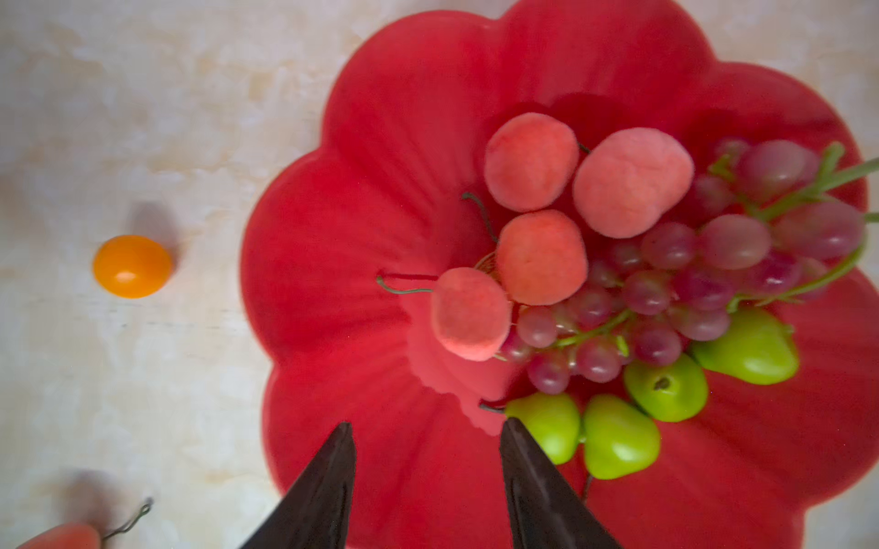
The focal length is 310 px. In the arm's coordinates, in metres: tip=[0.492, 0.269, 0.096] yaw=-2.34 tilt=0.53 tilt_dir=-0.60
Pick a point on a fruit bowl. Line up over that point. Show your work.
Fruit bowl: at (380, 142)
Spot straight below the gripper: (438, 366)
Offset right in the image ≈ -0.025 m
Offset up in the image ≈ 0.105 m
Image right, in the arm's axes = (cos(yaw), sin(yaw)) = (cos(-2.34), sin(-2.34)) = (-0.696, -0.718)
Image up, in the arm's axes = (-sin(yaw), cos(yaw)) = (0.718, -0.696)
Move = offset right * image right + offset up * image up = -0.025 * (-0.696, -0.718) + 0.105 * (0.718, -0.696) = (0.093, -0.055) m
Target = tip + move = (0.492, 0.269) + (0.093, -0.055) = (0.585, 0.214) m
Length of the move = sqrt(0.093^2 + (-0.055)^2) = 0.108 m
Lined up before moving (within 0.02 m)? 0.108 >= 0.02, so no
